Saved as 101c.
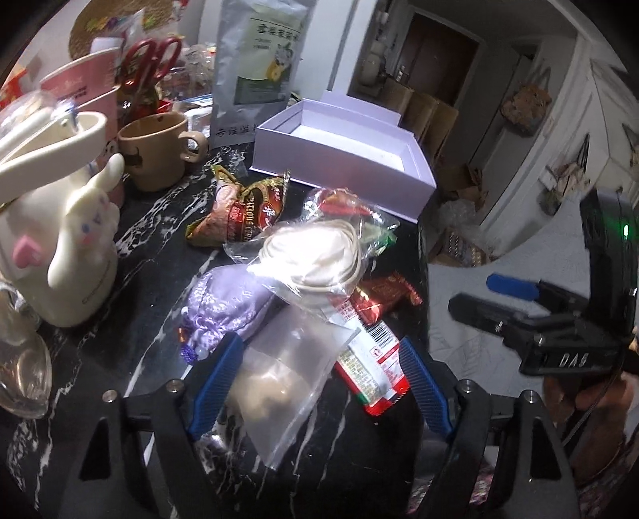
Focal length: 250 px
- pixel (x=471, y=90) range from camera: 199.8 centimetres
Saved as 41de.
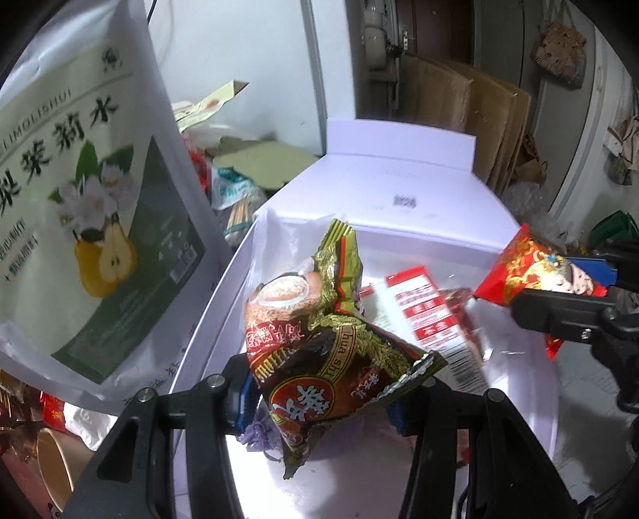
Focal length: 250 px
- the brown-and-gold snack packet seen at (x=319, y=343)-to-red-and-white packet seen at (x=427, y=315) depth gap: 6.9 centimetres
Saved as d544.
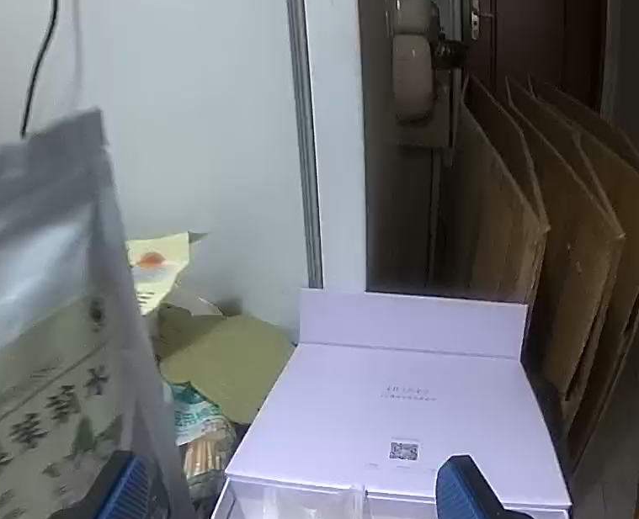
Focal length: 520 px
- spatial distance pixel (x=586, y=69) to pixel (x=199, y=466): 330.9 centimetres
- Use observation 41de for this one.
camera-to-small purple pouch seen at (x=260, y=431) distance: 11.6 centimetres
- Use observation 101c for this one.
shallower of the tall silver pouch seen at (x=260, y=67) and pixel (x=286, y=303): Pixel (x=286, y=303)
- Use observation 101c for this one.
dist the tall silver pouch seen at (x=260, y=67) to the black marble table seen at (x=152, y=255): 28.8 centimetres
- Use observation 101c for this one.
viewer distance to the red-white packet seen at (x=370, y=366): 15.3 centimetres
